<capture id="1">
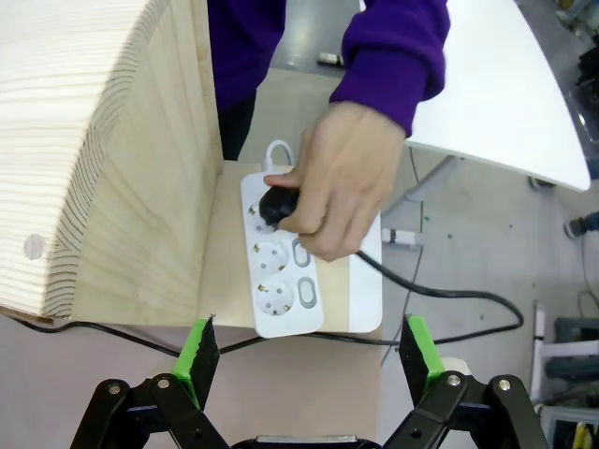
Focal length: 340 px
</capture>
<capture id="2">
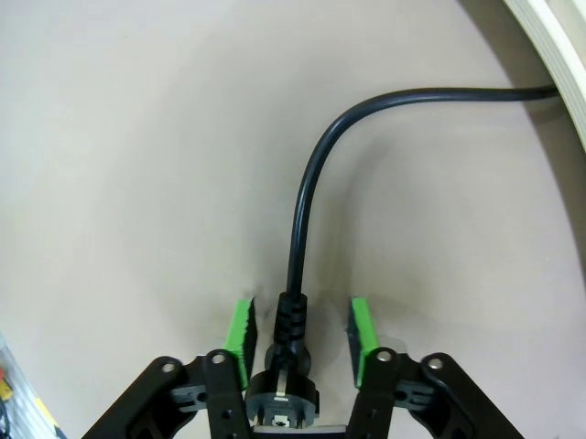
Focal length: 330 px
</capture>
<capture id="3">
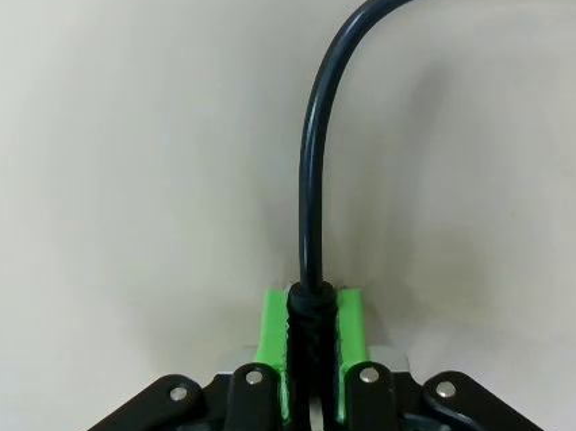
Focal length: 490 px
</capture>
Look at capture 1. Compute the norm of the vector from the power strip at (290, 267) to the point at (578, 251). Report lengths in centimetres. 216.9 centimeters
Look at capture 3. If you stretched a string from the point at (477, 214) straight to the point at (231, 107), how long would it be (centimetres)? 9.0 centimeters
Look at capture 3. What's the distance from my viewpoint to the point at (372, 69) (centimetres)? 15.3 centimeters
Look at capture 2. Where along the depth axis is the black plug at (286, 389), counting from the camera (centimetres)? 13.1 centimeters
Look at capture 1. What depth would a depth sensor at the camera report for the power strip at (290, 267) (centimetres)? 34.2 centimeters
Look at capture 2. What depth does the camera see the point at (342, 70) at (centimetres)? 15.2 centimeters
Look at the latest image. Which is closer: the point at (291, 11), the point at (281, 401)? the point at (281, 401)
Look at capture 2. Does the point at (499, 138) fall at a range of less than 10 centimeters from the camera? no
